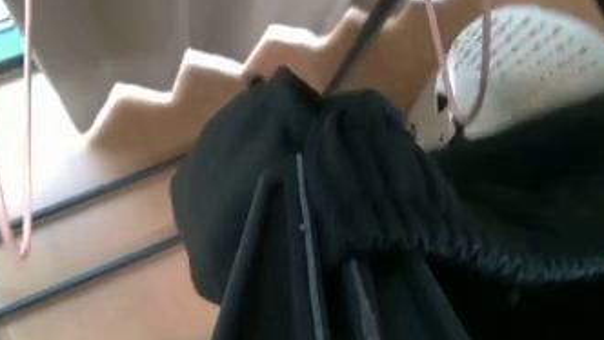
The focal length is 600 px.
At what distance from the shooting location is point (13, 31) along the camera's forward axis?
1.25 metres

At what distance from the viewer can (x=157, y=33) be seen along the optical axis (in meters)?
1.13

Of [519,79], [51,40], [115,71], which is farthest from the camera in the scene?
[519,79]

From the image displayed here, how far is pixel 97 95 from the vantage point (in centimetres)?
120.6

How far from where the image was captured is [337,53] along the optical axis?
1.48 meters

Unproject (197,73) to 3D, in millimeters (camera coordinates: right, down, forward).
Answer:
(-246, -224, 1392)

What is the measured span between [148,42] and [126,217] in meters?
0.38

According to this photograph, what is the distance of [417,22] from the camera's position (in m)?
1.56

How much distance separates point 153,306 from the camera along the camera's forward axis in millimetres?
1244

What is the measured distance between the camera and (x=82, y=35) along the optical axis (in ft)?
3.31

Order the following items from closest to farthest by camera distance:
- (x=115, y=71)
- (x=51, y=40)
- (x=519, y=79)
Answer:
(x=51, y=40)
(x=115, y=71)
(x=519, y=79)

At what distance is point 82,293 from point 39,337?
0.12 meters

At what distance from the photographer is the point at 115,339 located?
1209mm

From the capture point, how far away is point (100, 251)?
4.091 feet

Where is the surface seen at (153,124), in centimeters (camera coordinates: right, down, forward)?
(-33.7, -10.3, 133.9)

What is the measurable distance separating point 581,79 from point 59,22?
1.07 meters

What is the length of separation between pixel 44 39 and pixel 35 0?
0.292ft

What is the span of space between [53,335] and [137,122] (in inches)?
19.36

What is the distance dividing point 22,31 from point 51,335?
655 millimetres

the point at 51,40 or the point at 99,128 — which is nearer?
the point at 51,40

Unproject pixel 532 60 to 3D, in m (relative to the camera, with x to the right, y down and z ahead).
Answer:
(0.526, -0.250, 1.404)

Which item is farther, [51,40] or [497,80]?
[497,80]

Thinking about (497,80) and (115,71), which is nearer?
(115,71)
